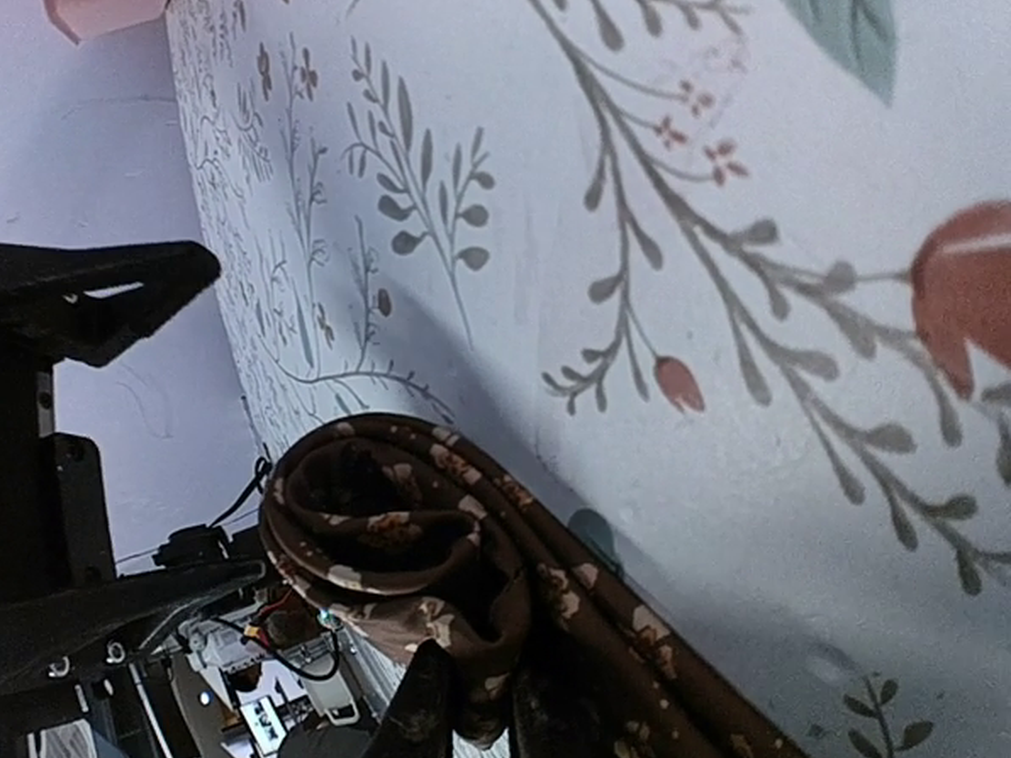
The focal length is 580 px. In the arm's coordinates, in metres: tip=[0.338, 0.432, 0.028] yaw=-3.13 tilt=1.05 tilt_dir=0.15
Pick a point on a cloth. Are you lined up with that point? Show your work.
Cloth: pixel (394, 524)
Where the gripper would land if it went straight down: (542, 619)
Offset right in the picture: about -0.016 m
Offset up in the picture: about 0.023 m
Picture right, in the arm's axes = (cos(yaw), sin(yaw)) = (cos(-3.13), sin(-3.13)) = (-1.000, -0.012)
Picture up, in the arm's axes = (-sin(yaw), cos(yaw)) = (0.012, -1.000)
Move = offset right * picture right + offset up * picture up = -0.016 * (-1.000, -0.012) + 0.023 * (0.012, -1.000) = (0.016, -0.023) m
Goal = tip + move = (0.338, 0.432) + (0.016, -0.023) = (0.354, 0.409) m
Length of the move = sqrt(0.016^2 + (-0.023)^2) = 0.028 m
Lined up (within 0.02 m)? 0.028 >= 0.02, so no
